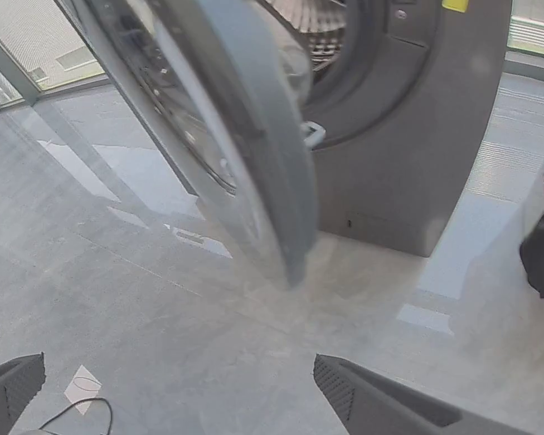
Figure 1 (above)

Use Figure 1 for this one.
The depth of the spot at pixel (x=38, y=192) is 1011 millimetres.
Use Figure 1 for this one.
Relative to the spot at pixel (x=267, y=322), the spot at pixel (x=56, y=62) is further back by 949 millimetres.
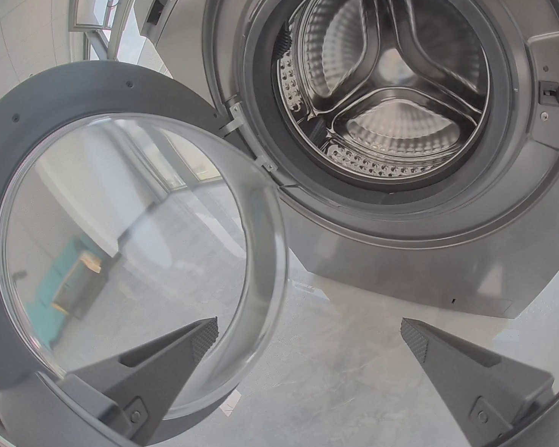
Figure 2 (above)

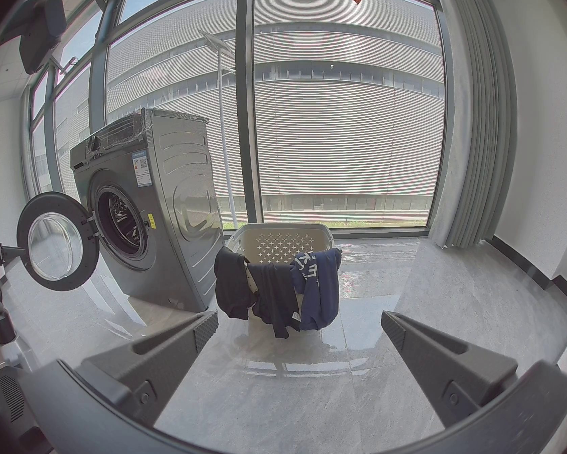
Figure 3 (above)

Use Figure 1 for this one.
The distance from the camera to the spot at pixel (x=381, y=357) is 487 millimetres.
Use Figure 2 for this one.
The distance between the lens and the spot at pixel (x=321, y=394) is 367 millimetres.
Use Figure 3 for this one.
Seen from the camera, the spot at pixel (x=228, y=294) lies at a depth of 578 millimetres.
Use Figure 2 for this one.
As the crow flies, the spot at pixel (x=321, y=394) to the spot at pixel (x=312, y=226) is 399 millimetres.
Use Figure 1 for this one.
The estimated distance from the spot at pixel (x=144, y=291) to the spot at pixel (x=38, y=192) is 868 millimetres.
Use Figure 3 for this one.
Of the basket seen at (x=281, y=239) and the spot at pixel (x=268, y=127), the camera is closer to the basket seen at (x=281, y=239).
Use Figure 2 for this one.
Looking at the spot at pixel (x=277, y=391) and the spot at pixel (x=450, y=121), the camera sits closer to the spot at pixel (x=450, y=121).
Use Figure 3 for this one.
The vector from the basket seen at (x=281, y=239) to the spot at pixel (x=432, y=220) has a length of 1347 millimetres.
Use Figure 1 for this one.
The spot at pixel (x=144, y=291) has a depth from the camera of 640 millimetres.
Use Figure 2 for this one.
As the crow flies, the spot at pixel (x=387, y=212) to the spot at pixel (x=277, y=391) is 511 millimetres.
